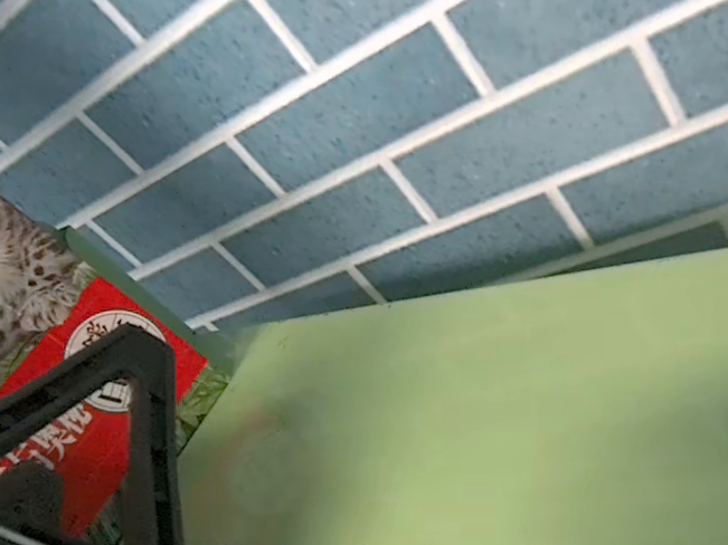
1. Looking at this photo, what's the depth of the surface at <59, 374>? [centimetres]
About 19.1 centimetres from the camera.
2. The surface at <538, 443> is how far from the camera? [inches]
Estimated at 7.6 inches.
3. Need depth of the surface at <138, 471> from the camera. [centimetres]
Around 18.9 centimetres.
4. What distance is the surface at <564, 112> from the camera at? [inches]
Estimated at 11.9 inches.
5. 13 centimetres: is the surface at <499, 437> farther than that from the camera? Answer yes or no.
Yes.
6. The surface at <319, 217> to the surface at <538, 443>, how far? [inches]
The distance is about 8.8 inches.
